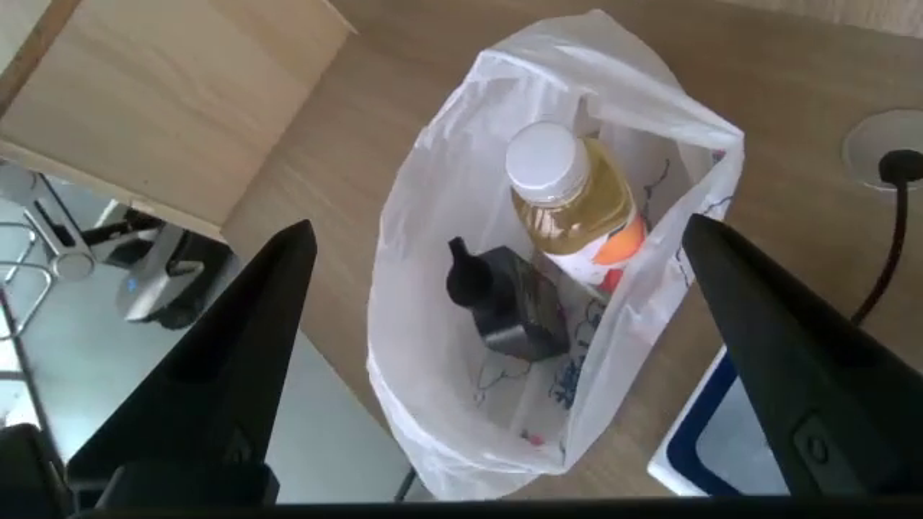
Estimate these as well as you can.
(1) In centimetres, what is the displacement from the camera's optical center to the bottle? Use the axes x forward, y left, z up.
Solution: 24.3, -5.9, 3.4
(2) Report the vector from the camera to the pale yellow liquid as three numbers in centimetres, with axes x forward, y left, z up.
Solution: 26.0, -6.0, 1.8
